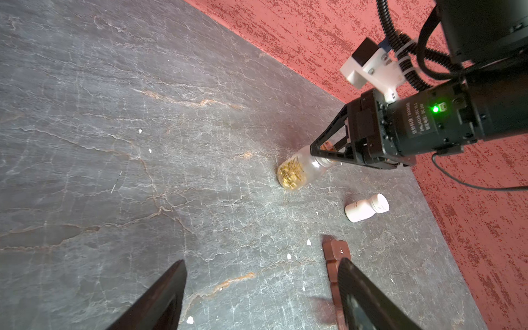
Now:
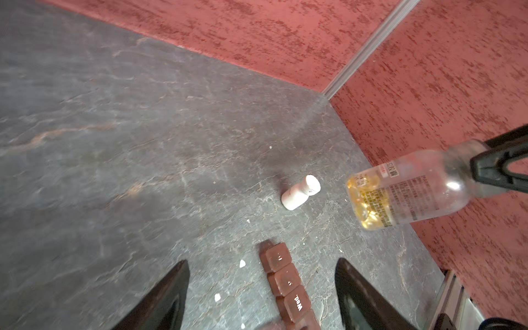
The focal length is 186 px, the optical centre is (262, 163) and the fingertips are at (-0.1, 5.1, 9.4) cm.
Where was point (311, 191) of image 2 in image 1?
[381, 208]
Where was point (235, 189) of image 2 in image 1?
[310, 184]
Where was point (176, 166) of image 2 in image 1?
[273, 150]
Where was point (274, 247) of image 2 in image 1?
[337, 241]
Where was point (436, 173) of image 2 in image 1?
out of view
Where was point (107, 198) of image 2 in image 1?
[233, 153]
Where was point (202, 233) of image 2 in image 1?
[284, 205]
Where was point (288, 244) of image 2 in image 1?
[347, 246]
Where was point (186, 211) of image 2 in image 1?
[276, 184]
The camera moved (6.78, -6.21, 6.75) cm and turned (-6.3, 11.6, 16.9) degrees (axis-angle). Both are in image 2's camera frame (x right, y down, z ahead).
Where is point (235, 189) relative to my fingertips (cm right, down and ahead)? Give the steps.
Same point in image 1: (310, 184)
Lens distortion: small
Without the rotation = (310, 184) rotated by (6.3, -11.6, -16.9) degrees = (273, 154)
Disparity in x = 273 - 235 = 38 px
Pixels from centre = 273 - 262 = 11 px
Depth = (focal length × move right - pixels from centre × move ahead) / disparity = (186 × 6.78 - 11 × 6.75) / 38 = (1261.08 - 74.25) / 38 = 1186.83 / 38 = 31.2 cm
Right of the camera ≈ -4.4 cm
Down from the camera ≈ 4.0 cm
From the fingertips = (right, down, depth) - fingertips = (-4.4, 4.0, 31.2) - (-0.1, 5.1, 9.4) = (-4.3, -1.1, 21.8) cm
Between the fingers? no
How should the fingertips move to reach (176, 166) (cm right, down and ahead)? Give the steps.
Same point in image 1: (273, 150)
Lens distortion: small
Without the rotation = (273, 150) rotated by (6.3, -11.6, -16.9) degrees = (228, 132)
Disparity in x = 228 - 176 = 52 px
Pixels from centre = 228 - 262 = -34 px
Depth = (focal length × move right - pixels from centre × move ahead) / disparity = (186 × 6.78 - (-34) × 6.75) / 52 = (1261.08 - (-229.5)) / 52 = 1490.58 / 52 = 28.7 cm
Right of the camera ≈ -13.1 cm
Down from the camera ≈ 0.3 cm
From the fingertips = (right, down, depth) - fingertips = (-13.1, 0.3, 28.7) - (-0.1, 5.1, 9.4) = (-13.0, -4.8, 19.3) cm
Between the fingers? no
